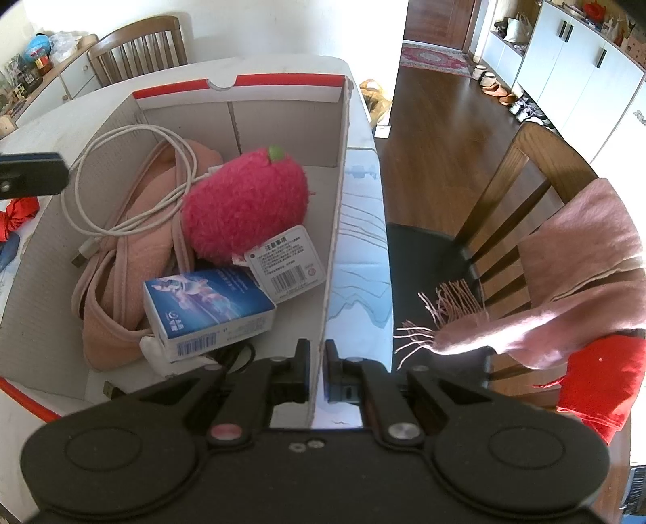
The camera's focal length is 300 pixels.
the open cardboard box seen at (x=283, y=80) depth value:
0.20 m.
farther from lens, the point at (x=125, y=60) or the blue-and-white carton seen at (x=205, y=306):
The point at (x=125, y=60).
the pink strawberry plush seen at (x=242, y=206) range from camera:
0.17 m.
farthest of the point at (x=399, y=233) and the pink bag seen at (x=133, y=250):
The point at (x=399, y=233).
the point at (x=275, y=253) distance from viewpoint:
0.19 m.
